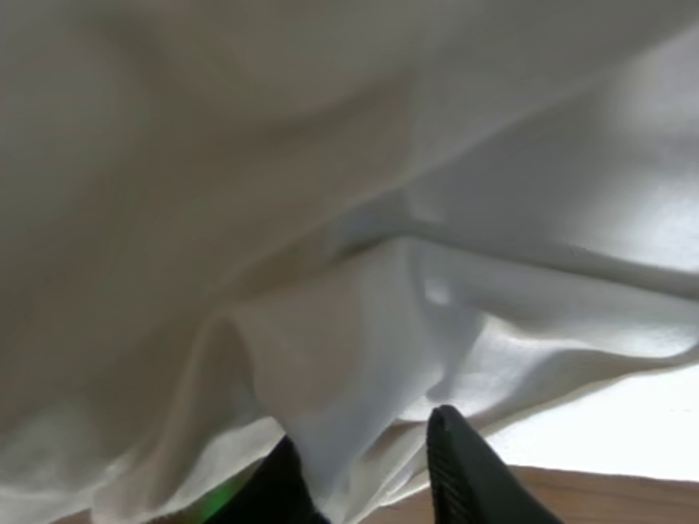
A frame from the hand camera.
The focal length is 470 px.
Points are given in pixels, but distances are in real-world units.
Between pixel column 682, row 77 and pixel column 559, row 139, what's the distance?
=> 2.4 centimetres
Would pixel column 626, row 488 be farther from the viewpoint than pixel column 682, row 77?
=> Yes
Please determine how far apart pixel column 626, row 488 and pixel column 433, row 255 are.
=> 14.8 centimetres
How far do you reckon pixel column 612, row 463 is from pixel column 695, row 253?
=> 9.6 centimetres
Which one is more in the foreground, pixel column 612, row 463 or pixel column 433, row 255?
=> Pixel column 433, row 255
How far from the camera would you say pixel column 660, row 449 is?
=> 16.1 centimetres
What's the z-distance of pixel column 559, row 139 from the camera?
=> 9.3 centimetres
Camera-to-pixel column 695, row 253 range?
=> 10.7 centimetres
